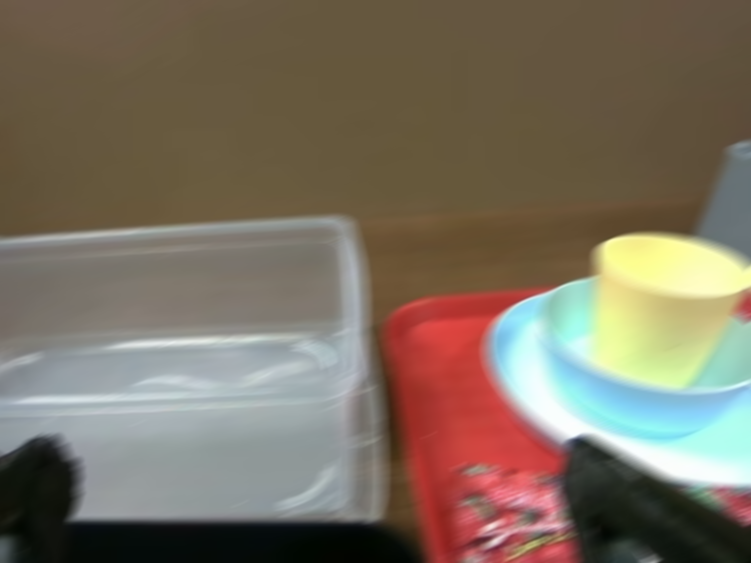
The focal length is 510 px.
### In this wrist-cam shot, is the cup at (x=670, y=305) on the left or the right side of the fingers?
My answer: right.

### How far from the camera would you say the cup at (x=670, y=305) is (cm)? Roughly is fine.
27 cm or so.

